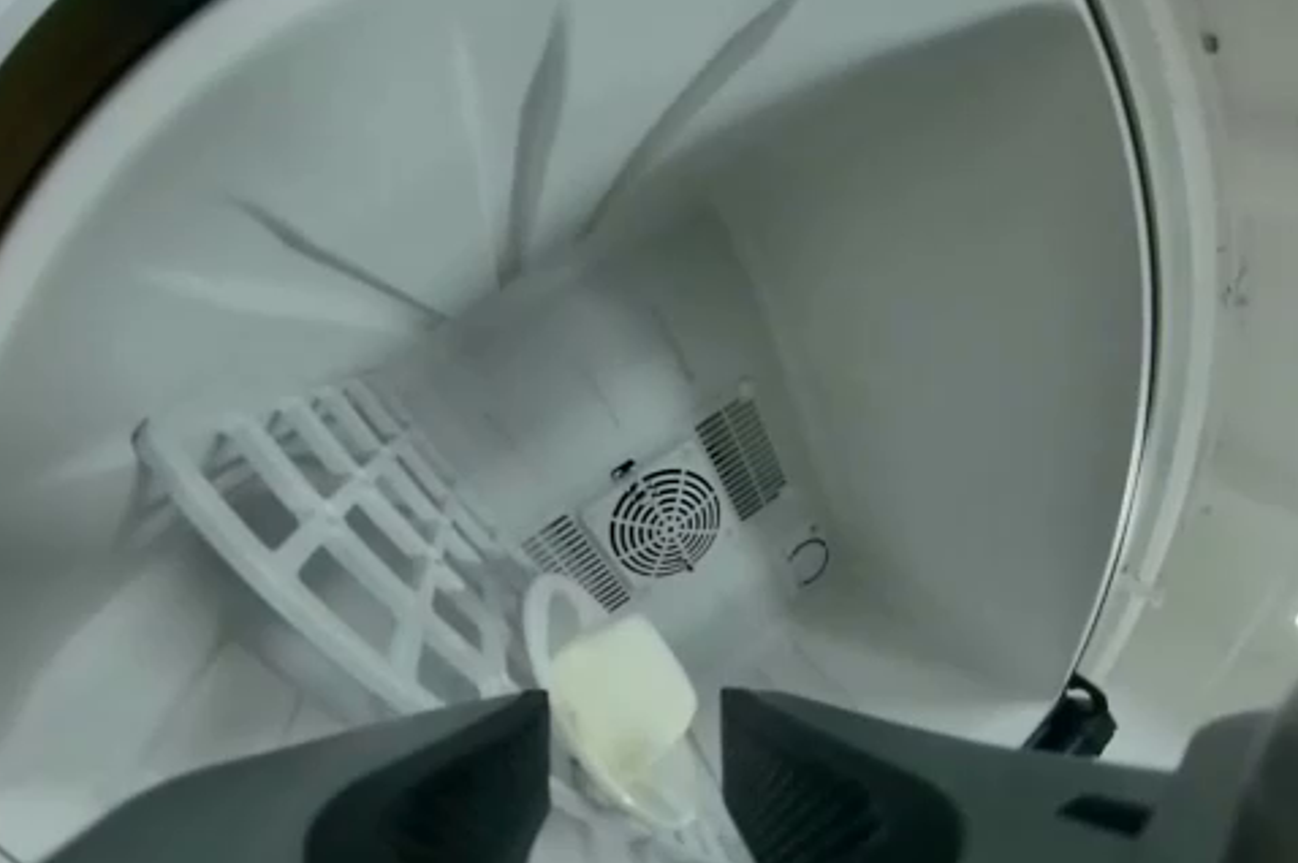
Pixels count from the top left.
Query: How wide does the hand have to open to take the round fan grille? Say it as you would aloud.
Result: eighty-one millimetres
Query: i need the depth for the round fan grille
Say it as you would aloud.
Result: two hundred seventy-five millimetres
